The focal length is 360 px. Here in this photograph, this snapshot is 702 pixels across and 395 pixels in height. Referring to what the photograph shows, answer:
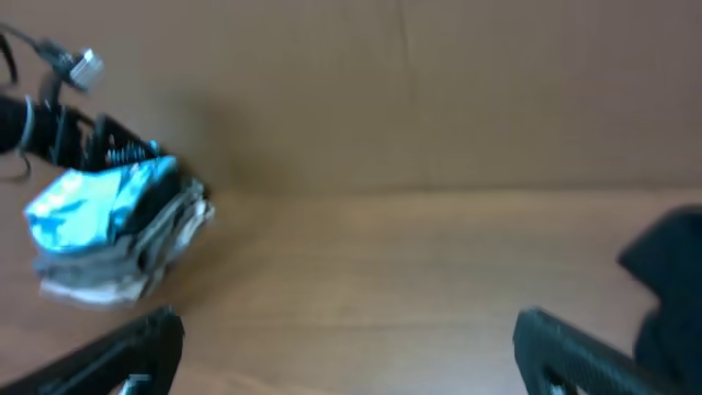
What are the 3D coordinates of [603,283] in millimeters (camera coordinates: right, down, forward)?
(338, 116, 465)

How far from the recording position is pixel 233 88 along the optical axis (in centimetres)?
60.0

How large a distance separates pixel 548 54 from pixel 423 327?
0.396m

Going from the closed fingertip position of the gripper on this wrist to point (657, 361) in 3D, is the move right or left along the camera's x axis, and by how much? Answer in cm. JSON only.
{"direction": "right", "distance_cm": 33.3}

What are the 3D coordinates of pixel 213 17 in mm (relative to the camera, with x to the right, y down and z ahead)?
(-196, -260, 514)

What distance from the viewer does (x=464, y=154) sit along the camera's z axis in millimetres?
600

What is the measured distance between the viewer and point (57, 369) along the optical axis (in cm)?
6.0

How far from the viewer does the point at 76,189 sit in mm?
667

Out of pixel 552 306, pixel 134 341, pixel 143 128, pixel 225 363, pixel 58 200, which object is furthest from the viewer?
pixel 143 128

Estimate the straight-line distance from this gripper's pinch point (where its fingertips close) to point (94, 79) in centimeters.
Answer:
45.9

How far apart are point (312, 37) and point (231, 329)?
462mm

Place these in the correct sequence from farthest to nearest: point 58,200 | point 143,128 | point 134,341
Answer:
point 143,128
point 58,200
point 134,341

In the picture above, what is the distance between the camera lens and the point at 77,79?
388 millimetres

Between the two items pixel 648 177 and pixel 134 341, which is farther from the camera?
pixel 648 177

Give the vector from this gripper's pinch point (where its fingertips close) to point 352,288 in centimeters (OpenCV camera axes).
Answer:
(0.8, 11.1, 46.8)

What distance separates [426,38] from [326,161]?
0.953 ft

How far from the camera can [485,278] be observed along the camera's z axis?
1.693ft

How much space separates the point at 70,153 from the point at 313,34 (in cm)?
33.3

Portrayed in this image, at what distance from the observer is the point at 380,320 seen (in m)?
0.510

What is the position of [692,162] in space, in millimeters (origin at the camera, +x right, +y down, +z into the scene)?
(502, -48, 514)

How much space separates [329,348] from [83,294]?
1.714 ft

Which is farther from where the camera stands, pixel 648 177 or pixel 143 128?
pixel 143 128

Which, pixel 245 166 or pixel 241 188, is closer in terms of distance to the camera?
pixel 245 166

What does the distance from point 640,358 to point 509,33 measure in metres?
0.408

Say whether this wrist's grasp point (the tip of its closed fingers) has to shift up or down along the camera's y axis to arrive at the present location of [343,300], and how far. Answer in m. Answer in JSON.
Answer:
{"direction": "down", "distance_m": 0.127}

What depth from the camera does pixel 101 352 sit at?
66 millimetres

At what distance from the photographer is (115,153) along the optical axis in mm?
413
